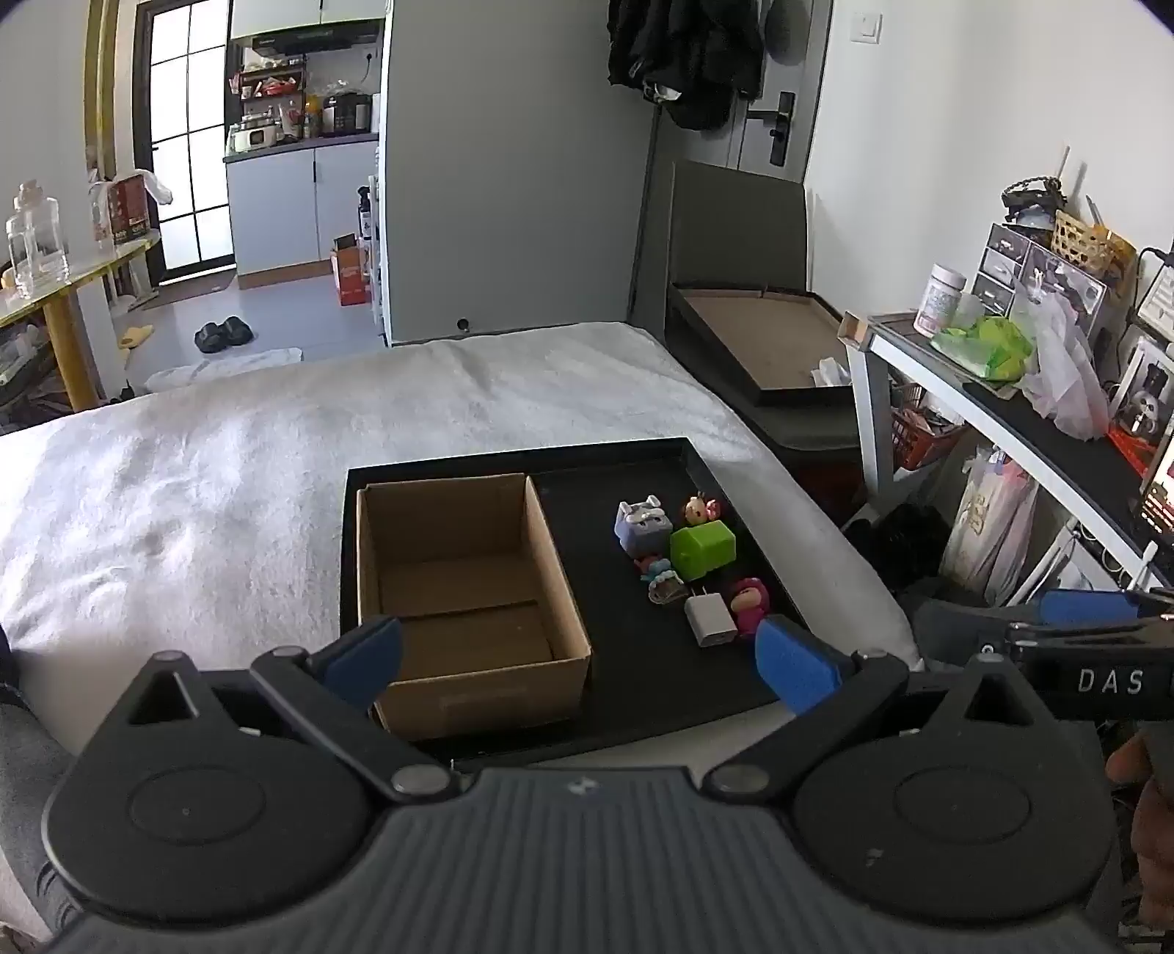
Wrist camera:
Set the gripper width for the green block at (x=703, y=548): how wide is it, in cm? Best guess: 4.3 cm.
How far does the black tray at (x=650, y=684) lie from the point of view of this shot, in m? Maybe 0.406 m.
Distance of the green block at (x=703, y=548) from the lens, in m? About 0.468 m.
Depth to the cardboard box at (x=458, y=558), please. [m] About 0.478 m from the camera.
